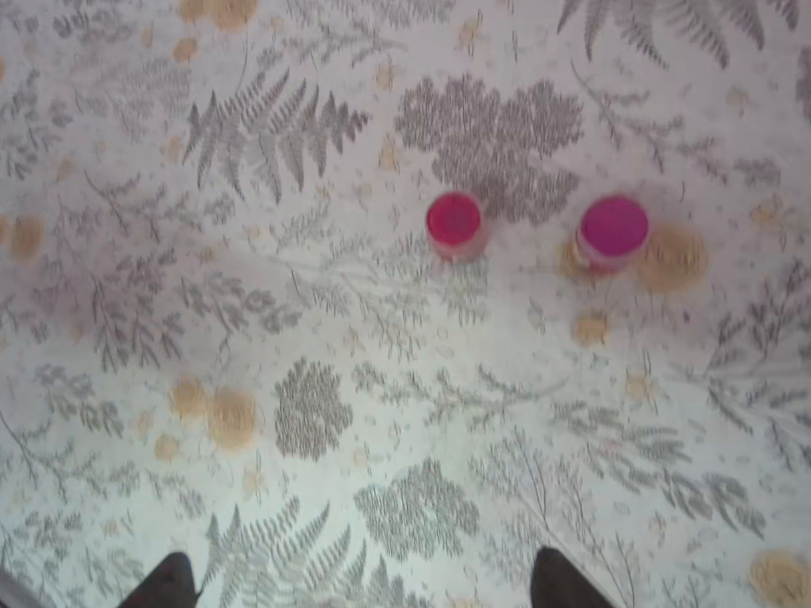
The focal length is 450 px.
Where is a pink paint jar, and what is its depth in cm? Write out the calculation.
Pixel: (453, 221)
Endpoints: (428, 234), (483, 220)
Size in pixels = sqrt((483 - 428)^2 + (234 - 220)^2) = 57 px
Actual size: about 3.2 cm
Distance from the camera = focal length * actual size / size in pixels = 450 * 3.2 / 57 = 25.3 cm
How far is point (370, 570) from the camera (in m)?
0.270
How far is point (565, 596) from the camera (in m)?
0.081
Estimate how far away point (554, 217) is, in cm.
27.2
